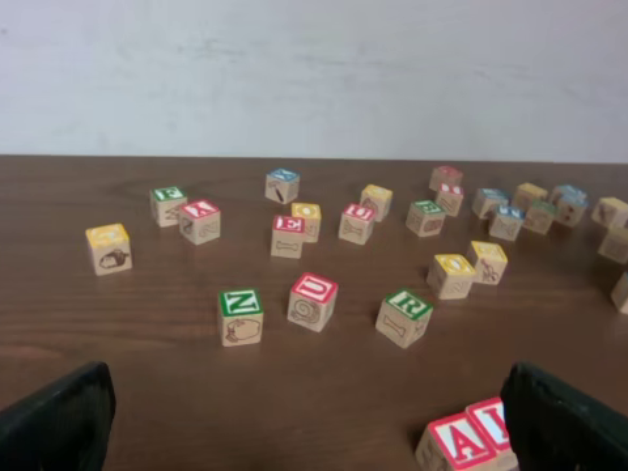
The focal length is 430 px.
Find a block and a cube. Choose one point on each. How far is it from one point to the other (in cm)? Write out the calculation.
Block: at (109, 241), depth: about 35.5 cm
Cube: at (404, 312), depth: about 32.4 cm
Offset in the image plane: about 24.6 cm
Depth offset = 35.5 - 32.4 = 3.1 cm
Distance = sqrt(offset in the image plane^2 + depth offset^2) = sqrt(24.6^2 + 3.1^2) = 24.8 cm
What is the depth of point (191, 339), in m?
0.315
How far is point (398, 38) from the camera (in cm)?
58.2
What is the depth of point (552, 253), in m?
0.487
